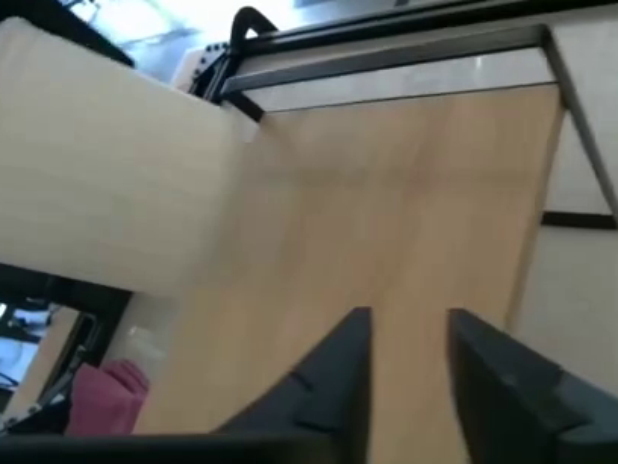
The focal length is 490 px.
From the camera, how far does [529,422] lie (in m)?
0.059

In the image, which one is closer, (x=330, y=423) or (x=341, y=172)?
(x=330, y=423)

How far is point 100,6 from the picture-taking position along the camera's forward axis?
468.5cm

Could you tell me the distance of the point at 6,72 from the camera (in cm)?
16.2

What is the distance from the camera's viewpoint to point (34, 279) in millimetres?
555

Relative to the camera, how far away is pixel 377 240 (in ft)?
0.759

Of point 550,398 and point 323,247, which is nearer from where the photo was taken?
point 550,398

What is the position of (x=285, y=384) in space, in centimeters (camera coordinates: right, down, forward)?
(-0.3, 2.2, 7.2)

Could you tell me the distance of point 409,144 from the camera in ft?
0.799

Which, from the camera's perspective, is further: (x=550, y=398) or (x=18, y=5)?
(x=18, y=5)

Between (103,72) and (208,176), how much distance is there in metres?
0.049

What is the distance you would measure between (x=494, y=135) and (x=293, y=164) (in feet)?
0.411

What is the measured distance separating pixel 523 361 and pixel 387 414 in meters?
0.131

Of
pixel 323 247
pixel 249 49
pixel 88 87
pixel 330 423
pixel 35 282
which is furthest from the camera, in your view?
pixel 249 49

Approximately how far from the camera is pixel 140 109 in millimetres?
183

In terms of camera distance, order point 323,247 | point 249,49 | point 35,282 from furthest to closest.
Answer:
point 249,49
point 35,282
point 323,247

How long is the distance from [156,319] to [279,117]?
370mm

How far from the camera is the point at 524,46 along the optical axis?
180mm

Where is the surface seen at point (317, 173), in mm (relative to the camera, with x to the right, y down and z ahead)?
(6, -33, 281)

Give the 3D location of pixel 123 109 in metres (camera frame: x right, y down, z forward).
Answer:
(-0.063, -0.042, 0.180)

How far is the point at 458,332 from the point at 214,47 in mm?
745

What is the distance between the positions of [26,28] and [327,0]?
2467mm

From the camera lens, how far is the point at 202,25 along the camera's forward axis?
3.203 metres
